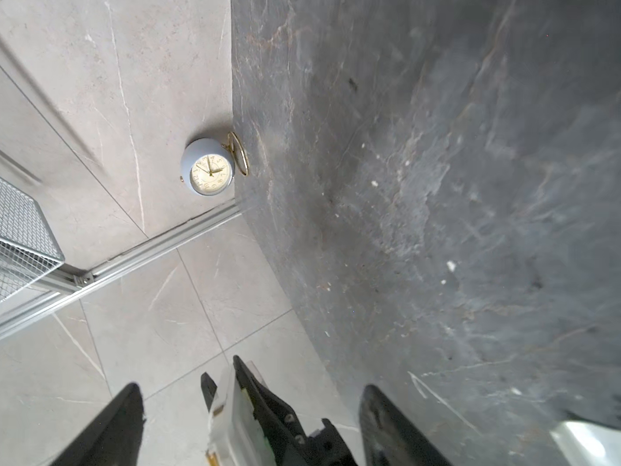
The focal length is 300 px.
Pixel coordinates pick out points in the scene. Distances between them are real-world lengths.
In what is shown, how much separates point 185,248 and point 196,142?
1.151 feet

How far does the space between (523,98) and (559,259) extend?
66mm

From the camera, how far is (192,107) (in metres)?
0.40

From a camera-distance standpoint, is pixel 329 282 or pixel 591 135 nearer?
pixel 591 135

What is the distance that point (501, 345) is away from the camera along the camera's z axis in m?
0.20

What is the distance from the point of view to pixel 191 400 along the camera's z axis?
0.61m

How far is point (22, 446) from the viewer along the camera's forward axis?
19.98 inches

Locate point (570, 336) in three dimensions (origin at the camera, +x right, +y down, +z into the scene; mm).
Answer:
(115, 44, 162)

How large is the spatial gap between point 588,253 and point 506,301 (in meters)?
0.05

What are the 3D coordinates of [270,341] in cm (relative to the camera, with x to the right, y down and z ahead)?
(-10.0, 24.0, 69.3)

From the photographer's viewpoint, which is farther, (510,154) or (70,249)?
(70,249)

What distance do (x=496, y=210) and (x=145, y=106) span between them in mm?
388

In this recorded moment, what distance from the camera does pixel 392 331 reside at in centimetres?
30.7

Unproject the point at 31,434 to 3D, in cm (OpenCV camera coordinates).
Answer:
(-57.7, 39.4, 51.8)

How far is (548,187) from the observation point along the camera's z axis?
0.457ft

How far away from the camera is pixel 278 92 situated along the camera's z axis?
282 mm

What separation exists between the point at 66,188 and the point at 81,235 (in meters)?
0.15

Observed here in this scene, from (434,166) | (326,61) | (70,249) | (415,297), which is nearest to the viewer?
(434,166)

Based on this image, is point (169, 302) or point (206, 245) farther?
point (206, 245)

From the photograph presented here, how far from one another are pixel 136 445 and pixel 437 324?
22.1 cm

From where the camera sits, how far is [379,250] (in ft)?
0.86

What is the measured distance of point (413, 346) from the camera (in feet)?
0.93

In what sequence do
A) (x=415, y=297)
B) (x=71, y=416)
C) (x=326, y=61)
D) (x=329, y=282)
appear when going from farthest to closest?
(x=71, y=416) → (x=329, y=282) → (x=415, y=297) → (x=326, y=61)
